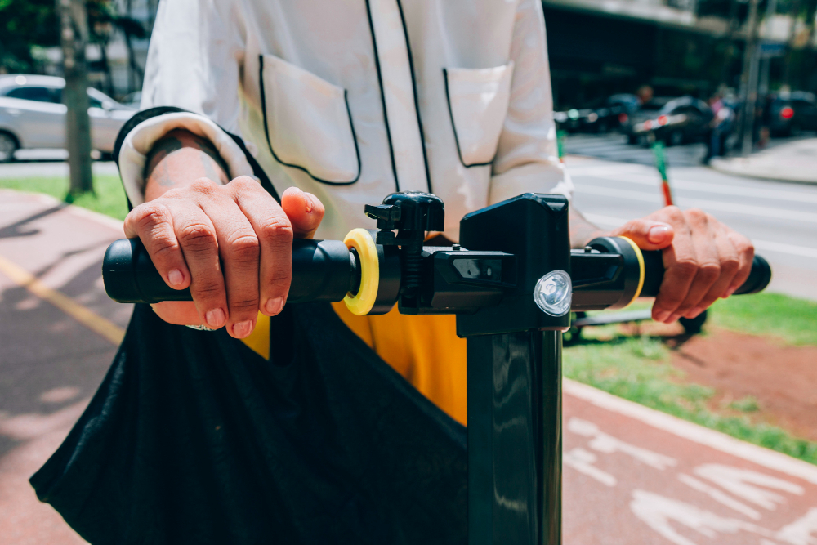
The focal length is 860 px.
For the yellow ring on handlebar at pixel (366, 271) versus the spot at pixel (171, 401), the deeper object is the spot at pixel (171, 401).
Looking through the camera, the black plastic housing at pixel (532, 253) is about 508 millimeters away.
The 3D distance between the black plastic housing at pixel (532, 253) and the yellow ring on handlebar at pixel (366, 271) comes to 99 millimeters.
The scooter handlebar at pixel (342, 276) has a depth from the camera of 512 millimeters.
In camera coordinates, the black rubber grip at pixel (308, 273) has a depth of 504 millimeters.
